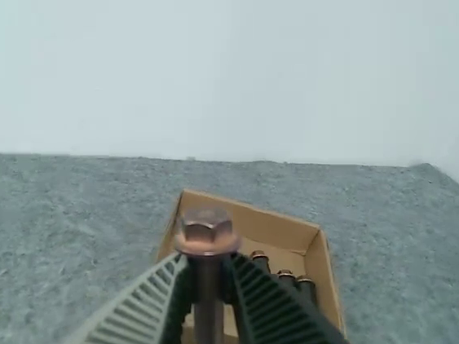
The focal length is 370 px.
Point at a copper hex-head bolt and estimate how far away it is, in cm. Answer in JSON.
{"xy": [205, 234], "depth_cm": 11.4}
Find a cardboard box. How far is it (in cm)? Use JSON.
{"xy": [294, 244], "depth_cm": 42.1}
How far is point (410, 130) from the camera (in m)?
0.67
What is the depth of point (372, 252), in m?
0.45
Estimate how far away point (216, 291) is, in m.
0.12
